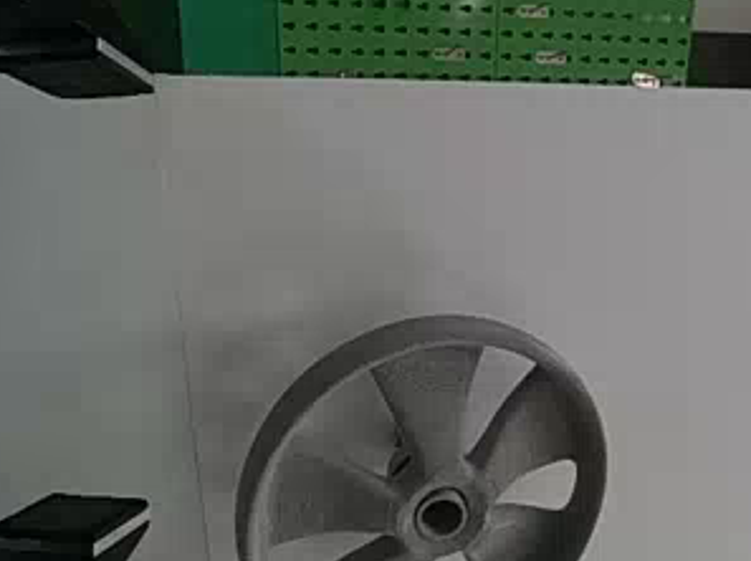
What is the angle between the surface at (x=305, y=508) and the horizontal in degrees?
3°
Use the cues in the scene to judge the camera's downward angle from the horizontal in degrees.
76°
